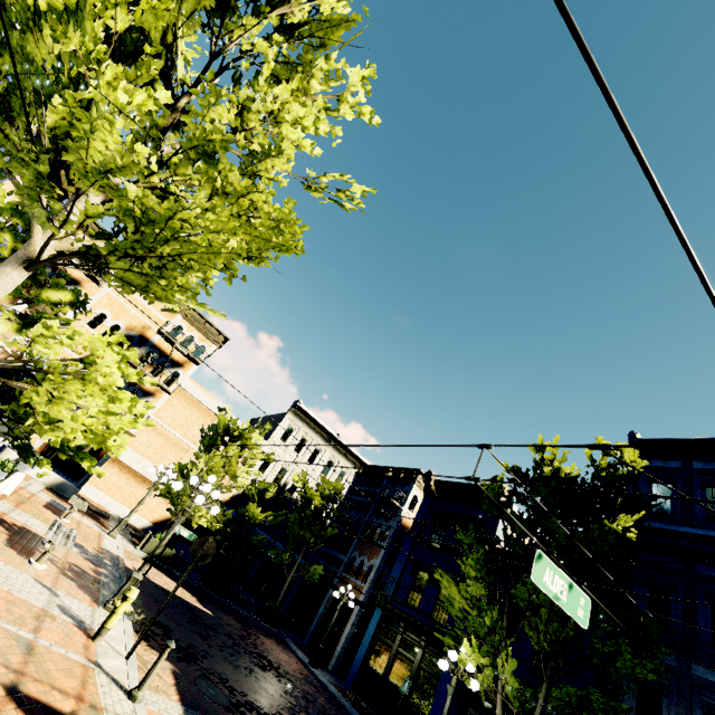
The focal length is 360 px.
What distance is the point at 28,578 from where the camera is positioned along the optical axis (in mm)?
7602

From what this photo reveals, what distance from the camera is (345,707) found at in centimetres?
1375

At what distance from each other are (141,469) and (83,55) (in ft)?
82.9

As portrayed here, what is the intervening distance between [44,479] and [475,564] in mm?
19892

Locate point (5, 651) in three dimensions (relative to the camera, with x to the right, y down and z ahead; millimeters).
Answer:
(-5122, 4278, 5195)

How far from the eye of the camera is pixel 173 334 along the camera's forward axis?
24234 mm

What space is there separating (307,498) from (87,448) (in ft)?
42.4

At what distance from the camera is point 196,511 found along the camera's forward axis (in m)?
17.9

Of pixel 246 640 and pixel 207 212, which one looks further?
pixel 246 640

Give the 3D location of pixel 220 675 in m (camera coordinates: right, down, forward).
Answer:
(-3.69, 8.57, 9.64)

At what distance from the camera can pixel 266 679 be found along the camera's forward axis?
11.6 m

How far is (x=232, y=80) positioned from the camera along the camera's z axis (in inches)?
193

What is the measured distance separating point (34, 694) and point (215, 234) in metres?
6.61

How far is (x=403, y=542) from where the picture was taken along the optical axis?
22859mm

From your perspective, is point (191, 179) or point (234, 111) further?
point (191, 179)

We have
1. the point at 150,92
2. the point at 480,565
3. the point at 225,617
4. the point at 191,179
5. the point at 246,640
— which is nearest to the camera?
the point at 150,92

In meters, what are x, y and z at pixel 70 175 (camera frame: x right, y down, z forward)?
(-3.25, -2.06, 4.06)

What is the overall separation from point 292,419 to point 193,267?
27222 mm

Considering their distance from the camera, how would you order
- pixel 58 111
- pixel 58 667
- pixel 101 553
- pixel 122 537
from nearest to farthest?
pixel 58 111
pixel 58 667
pixel 101 553
pixel 122 537

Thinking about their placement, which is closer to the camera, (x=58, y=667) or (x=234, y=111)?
(x=234, y=111)

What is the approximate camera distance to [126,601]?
7312mm

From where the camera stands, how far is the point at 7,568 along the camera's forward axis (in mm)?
7434

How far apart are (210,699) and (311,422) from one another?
24095mm
